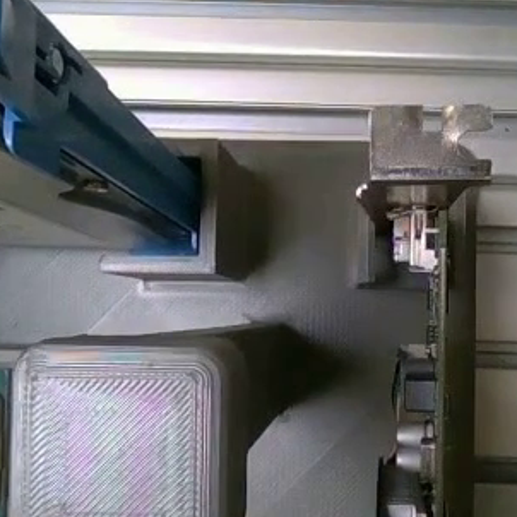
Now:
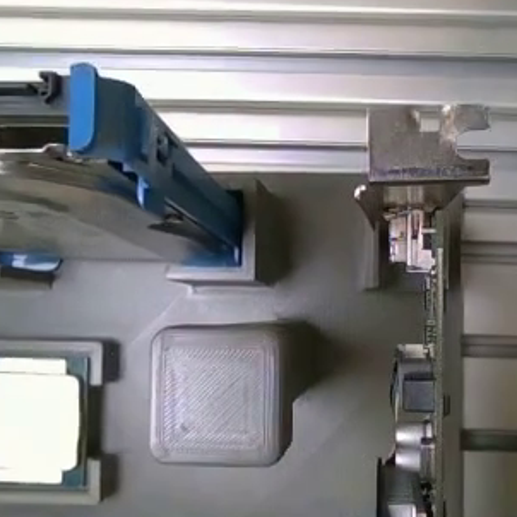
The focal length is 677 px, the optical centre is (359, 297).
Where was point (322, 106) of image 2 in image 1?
[305, 61]
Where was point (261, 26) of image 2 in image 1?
out of view
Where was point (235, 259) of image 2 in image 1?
[192, 246]
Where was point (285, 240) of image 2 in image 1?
[258, 224]
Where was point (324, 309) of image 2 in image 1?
[308, 309]
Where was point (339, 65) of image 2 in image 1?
[326, 11]
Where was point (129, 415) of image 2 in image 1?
hidden
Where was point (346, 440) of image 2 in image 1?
[334, 472]
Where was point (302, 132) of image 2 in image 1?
[280, 92]
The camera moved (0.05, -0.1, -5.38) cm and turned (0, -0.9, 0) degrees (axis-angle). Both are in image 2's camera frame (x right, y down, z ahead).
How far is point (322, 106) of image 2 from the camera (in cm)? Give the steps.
Same point in image 1: (305, 61)
Lens distortion: small
Corrected for the turn = (305, 61) rotated by (0, 0.9, 0) degrees = (316, 61)
Disparity in y = 61 - 106 = -45 px
Pixels from centre = 61 - 297 = -236 px
Depth = (focal length * move down - pixels from centre * move ahead) / disparity = (677 * (-0.1) - (-236) * (-5.38)) / (-45) = (-67.7 - 1269.68) / (-45) = -1337.38 / (-45) = 29.7 cm
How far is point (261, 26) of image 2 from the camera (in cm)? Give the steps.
Same point in image 1: out of view, so can't triangulate
Estimated depth ~ 29.1 cm
